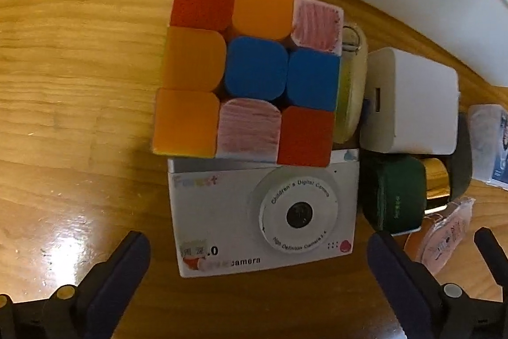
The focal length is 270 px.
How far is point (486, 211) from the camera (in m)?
0.20
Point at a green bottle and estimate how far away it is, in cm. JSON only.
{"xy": [393, 198], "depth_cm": 11.4}
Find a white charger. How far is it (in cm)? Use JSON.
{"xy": [411, 102], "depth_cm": 11.7}
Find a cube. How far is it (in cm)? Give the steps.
Position in the image: (246, 69)
Endpoints: (225, 65), (286, 73)
Size in pixels = √((286 - 225)² + (73 - 65)²) = 62 px
Physical size ≈ 1.8 cm
Distance = focal length · physical size / size in pixels = 270 · 1.8 / 62 = 7.8 cm
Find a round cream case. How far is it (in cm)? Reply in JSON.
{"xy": [351, 91], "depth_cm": 9.3}
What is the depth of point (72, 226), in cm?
11.7
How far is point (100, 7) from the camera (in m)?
0.11
